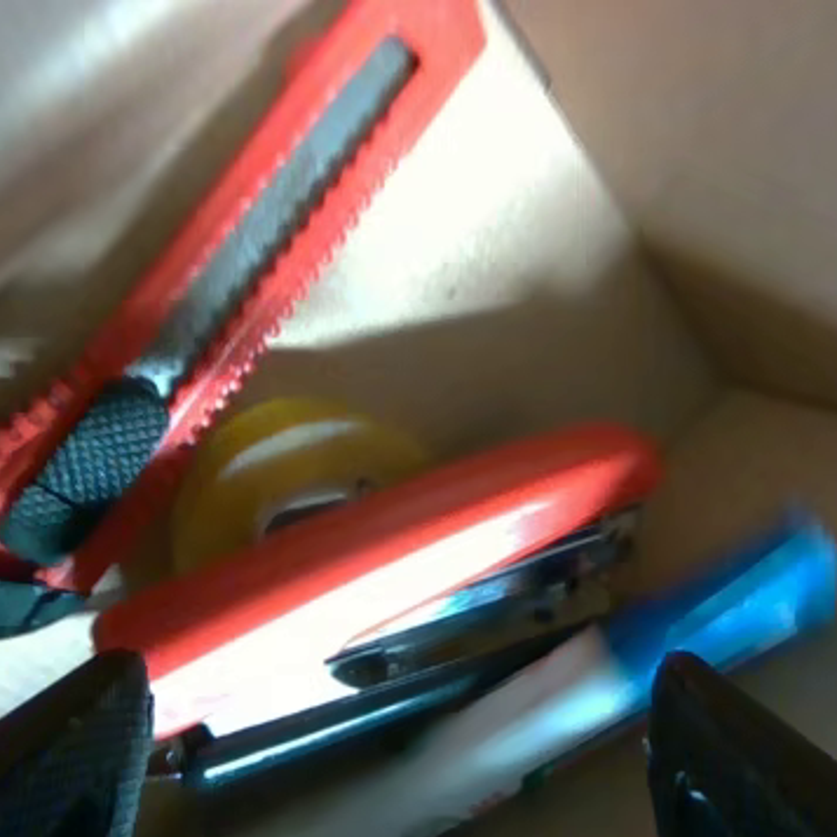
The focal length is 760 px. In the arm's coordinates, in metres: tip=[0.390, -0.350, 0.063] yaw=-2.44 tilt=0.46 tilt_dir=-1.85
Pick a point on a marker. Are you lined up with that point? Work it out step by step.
Marker: at (751, 606)
Going straight down, the gripper lands at: (320, 608)
Gap right in the image ≈ 0.070 m
Gap up in the image ≈ -0.003 m
Image right, in the arm's axes = (cos(yaw), sin(yaw)) = (cos(-2.44), sin(-2.44)) = (-0.764, -0.645)
Image up, in the arm's axes = (-sin(yaw), cos(yaw)) = (0.645, -0.764)
Move = gap right × image right + gap up × image up = 0.070 × (-0.764, -0.645) + (-0.003) × (0.645, -0.764) = (-0.055, -0.043) m
Target = tip + move = (0.390, -0.350) + (-0.055, -0.043) = (0.335, -0.393) m
Length of the move = √((-0.055)² + (-0.043)²) = 0.070 m
Lined up (within 0.02 m)? 0.070 ≥ 0.02, so no
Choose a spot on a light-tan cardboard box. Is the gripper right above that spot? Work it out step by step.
Light-tan cardboard box: at (767, 249)
Going straight down, the gripper lands at: (320, 608)
Gap right in the image ≈ 0.087 m
Gap up in the image ≈ 0.056 m
Image right, in the arm's axes = (cos(yaw), sin(yaw)) = (cos(-2.44), sin(-2.44)) = (-0.764, -0.645)
Image up, in the arm's axes = (-sin(yaw), cos(yaw)) = (0.645, -0.764)
Move = gap right × image right + gap up × image up = 0.087 × (-0.764, -0.645) + 0.056 × (0.645, -0.764) = (-0.030, -0.099) m
Target = tip + move = (0.390, -0.350) + (-0.030, -0.099) = (0.360, -0.449) m
Length of the move = √((-0.030)² + (-0.099)²) = 0.103 m
Lined up (within 0.02 m)? 0.103 ≥ 0.02, so no
